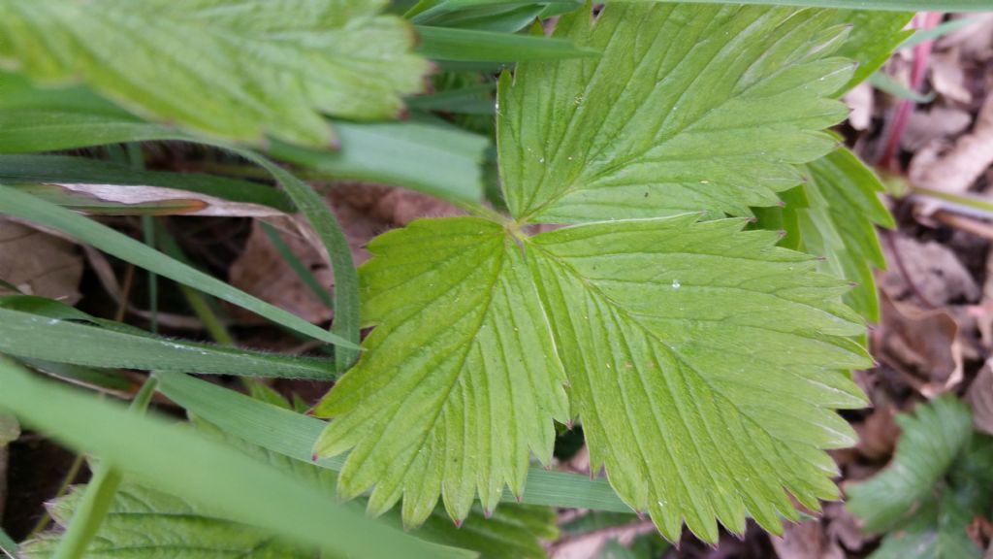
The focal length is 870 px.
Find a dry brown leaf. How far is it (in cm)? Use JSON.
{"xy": [167, 195], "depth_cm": 11.0}
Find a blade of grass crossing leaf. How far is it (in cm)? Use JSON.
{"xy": [305, 430], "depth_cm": 10.6}
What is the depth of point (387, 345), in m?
0.11
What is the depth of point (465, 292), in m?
0.11
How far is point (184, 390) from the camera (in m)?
0.10
